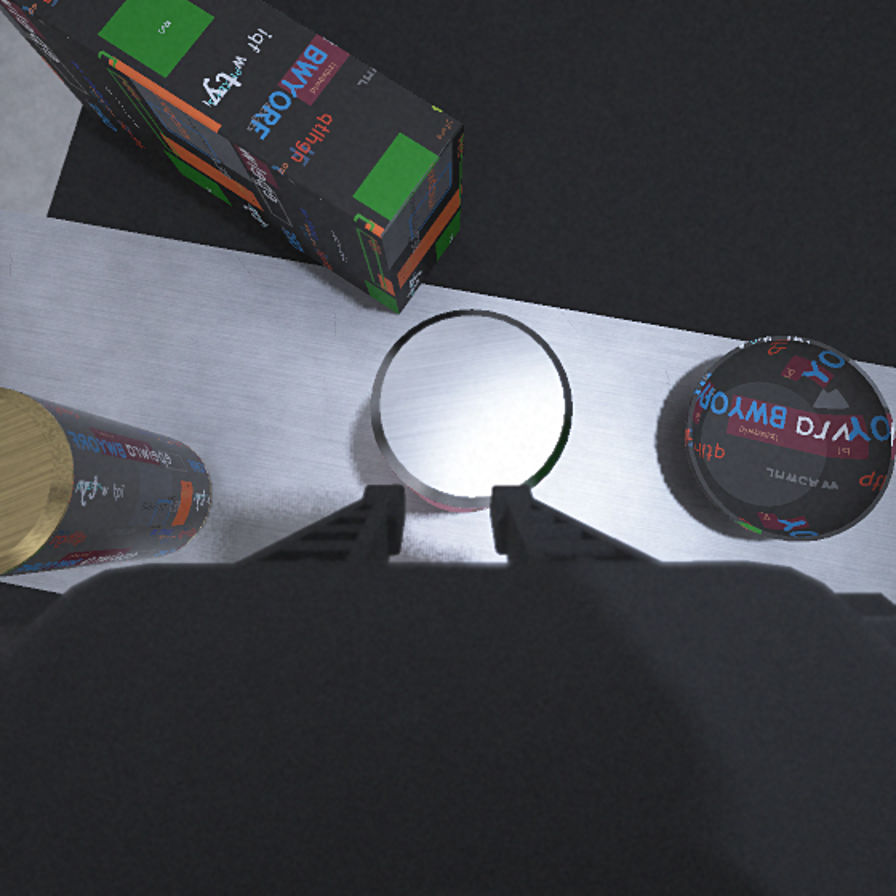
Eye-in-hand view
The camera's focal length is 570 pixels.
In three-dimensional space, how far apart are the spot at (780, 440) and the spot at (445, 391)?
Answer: 0.207m
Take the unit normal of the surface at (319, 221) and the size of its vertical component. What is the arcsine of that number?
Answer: 0 degrees
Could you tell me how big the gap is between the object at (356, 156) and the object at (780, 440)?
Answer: 0.154m
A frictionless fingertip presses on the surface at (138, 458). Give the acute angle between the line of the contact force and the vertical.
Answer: 90 degrees
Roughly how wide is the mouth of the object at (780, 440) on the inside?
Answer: 0.099m
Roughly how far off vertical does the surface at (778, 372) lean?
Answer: 44 degrees
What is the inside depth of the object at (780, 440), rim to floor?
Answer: 0.025m
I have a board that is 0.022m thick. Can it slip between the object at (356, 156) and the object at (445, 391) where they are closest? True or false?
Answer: true
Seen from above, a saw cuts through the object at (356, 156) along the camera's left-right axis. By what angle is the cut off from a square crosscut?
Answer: 57 degrees
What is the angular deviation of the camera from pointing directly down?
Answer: 7 degrees
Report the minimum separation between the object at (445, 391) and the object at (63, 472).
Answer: 0.101m
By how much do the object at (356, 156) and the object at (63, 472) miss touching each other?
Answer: 0.126m
